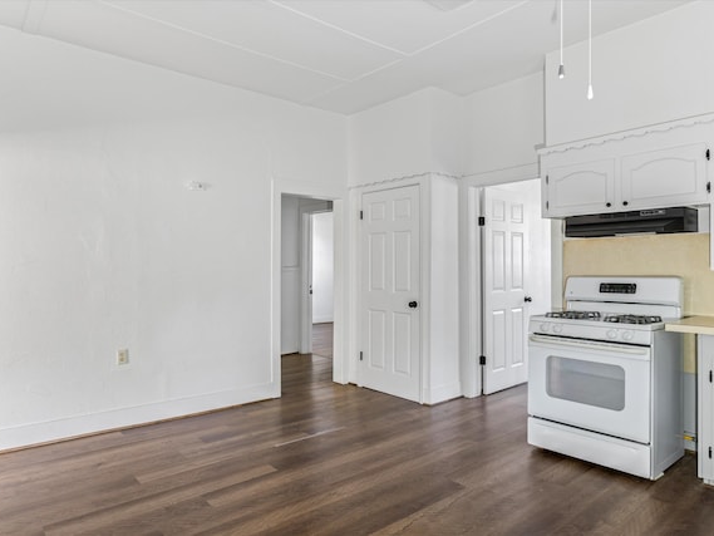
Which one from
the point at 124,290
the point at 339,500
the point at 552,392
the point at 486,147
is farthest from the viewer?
the point at 486,147

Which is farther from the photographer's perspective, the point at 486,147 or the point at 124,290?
the point at 486,147

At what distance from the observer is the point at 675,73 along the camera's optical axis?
3.09 metres

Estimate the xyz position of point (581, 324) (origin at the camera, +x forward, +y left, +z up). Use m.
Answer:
(3.10, -1.45, -0.37)

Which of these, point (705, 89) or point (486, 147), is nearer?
point (705, 89)

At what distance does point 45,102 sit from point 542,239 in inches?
188

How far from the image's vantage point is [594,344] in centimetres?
300

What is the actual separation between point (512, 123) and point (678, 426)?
2.74 m

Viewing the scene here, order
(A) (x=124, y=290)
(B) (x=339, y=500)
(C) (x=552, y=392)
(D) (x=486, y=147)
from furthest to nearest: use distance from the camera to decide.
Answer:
(D) (x=486, y=147) > (A) (x=124, y=290) > (C) (x=552, y=392) > (B) (x=339, y=500)

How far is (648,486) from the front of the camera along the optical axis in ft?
9.01

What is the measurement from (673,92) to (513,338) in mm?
2707

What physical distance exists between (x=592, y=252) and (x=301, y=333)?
435cm

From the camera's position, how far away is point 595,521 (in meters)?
2.38

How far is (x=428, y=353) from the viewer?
14.6 ft

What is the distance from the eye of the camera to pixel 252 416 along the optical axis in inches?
163

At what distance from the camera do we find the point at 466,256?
4.68m

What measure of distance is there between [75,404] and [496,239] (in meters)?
3.91

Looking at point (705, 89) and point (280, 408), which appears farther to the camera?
point (280, 408)

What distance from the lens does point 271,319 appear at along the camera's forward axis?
470cm

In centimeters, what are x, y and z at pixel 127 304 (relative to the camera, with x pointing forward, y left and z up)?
(387, 183, -29)

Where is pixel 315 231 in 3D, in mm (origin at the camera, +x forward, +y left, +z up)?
(10879, 932, 822)

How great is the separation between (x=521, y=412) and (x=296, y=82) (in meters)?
3.54

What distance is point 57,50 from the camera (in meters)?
3.59
